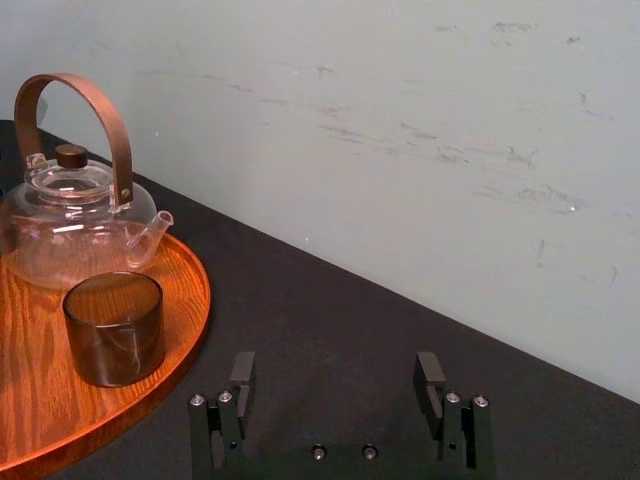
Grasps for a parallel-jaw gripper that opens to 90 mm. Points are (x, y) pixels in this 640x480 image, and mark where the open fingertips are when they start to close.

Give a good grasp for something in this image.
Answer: [[49, 337], [177, 316]]

